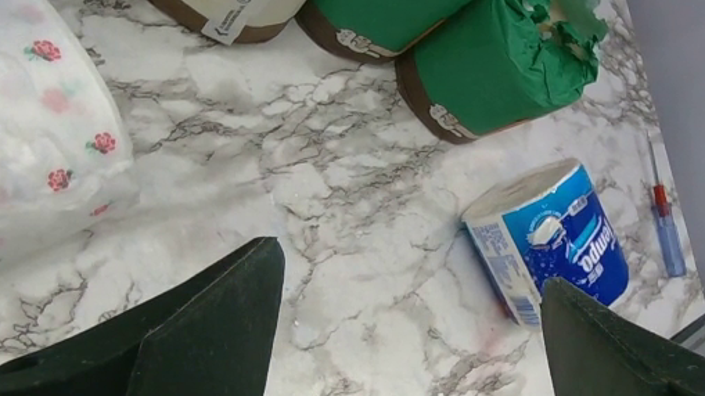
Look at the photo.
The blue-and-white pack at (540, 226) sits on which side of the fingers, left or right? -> Right
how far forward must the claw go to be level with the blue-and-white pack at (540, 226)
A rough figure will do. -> 7 inches
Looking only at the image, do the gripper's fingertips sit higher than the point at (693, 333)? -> Yes
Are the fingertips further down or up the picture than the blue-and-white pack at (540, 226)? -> Down
